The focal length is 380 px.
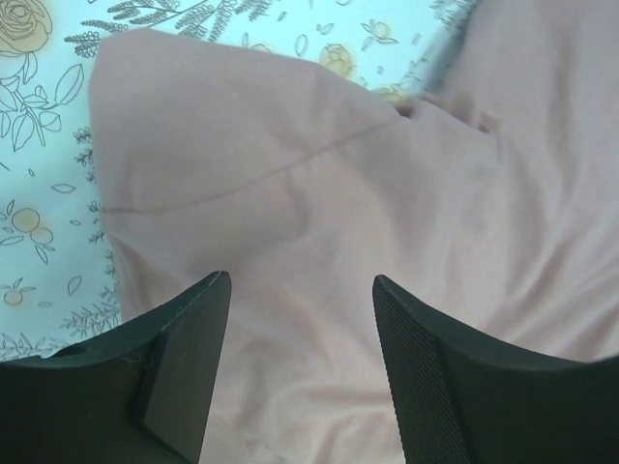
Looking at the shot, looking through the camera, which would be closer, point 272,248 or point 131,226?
point 131,226

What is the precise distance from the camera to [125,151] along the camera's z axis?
0.571 ft

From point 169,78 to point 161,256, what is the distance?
3.39 inches

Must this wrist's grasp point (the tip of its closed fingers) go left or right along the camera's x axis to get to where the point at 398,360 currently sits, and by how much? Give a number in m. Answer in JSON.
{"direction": "right", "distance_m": 0.029}

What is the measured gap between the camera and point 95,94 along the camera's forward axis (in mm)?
166

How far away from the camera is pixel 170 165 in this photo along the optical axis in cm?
17.9

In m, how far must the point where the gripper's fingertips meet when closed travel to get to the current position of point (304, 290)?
0.079

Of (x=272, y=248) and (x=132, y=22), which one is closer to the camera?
(x=132, y=22)

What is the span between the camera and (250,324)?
0.225 meters

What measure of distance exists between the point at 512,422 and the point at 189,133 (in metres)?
0.165

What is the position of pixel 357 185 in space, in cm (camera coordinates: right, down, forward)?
(3.0, -2.8, 20.8)

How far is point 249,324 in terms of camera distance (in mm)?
225

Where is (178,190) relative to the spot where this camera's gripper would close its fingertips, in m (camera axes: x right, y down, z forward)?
(-0.058, -0.039, 0.032)

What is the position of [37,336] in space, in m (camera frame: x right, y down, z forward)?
(-0.141, 0.054, 0.200)

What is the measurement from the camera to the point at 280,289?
0.732 feet

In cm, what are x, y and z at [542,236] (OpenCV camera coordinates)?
(16.4, 0.1, 25.6)

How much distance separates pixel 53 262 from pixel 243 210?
10.0 cm

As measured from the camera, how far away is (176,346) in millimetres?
91

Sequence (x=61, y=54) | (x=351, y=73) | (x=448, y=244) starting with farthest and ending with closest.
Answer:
(x=448, y=244) > (x=351, y=73) > (x=61, y=54)

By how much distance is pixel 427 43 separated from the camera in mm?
200

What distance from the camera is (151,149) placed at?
6.91 inches

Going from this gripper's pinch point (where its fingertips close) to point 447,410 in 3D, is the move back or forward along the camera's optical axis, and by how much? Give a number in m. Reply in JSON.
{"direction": "back", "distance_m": 0.077}

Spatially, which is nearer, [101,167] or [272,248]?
[101,167]

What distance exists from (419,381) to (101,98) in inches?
6.67

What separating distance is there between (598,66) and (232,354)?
11.11 inches

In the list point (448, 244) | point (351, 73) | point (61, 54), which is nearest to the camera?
point (61, 54)

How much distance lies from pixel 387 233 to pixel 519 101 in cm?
11.1
